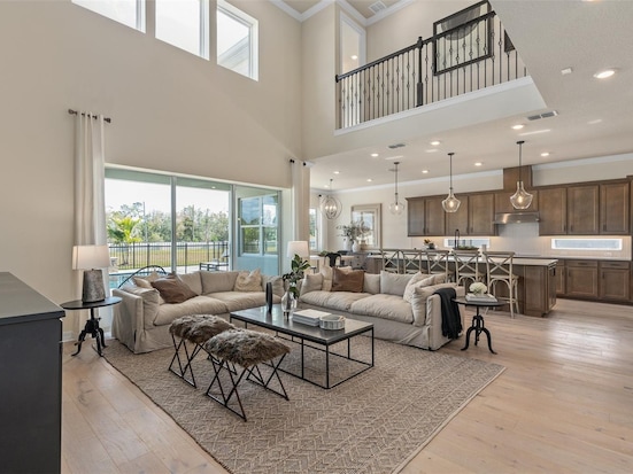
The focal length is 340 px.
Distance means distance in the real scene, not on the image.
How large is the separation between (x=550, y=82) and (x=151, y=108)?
505 cm

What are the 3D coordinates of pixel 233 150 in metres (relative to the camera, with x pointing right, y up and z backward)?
(-1.45, 1.51, -6.01)

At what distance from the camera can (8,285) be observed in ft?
5.88

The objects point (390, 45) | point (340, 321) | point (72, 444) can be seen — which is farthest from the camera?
point (390, 45)

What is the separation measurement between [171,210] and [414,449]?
4.85 metres

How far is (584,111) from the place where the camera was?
4334 millimetres

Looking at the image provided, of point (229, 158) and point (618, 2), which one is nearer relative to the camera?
point (618, 2)

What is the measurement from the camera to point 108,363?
3632 mm

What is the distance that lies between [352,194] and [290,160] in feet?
14.4

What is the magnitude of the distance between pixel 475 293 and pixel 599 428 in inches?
73.5

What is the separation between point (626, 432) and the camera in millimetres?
2299

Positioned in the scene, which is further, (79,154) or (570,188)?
(570,188)

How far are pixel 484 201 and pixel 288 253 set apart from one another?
5114 mm

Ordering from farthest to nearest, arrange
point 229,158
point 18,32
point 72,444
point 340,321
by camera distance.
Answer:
point 229,158, point 18,32, point 340,321, point 72,444

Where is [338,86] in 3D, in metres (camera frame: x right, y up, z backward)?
(0.42, 2.85, -6.48)

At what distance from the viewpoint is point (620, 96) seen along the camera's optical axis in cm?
390

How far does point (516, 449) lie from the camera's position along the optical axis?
2.13 m

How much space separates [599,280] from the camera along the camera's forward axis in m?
6.54

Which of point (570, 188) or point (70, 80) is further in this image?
point (570, 188)

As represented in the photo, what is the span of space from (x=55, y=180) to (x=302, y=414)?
406 centimetres

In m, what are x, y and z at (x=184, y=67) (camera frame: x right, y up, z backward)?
(-2.05, 2.64, -5.35)

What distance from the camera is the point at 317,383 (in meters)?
3.07

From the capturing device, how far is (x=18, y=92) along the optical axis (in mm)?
3966
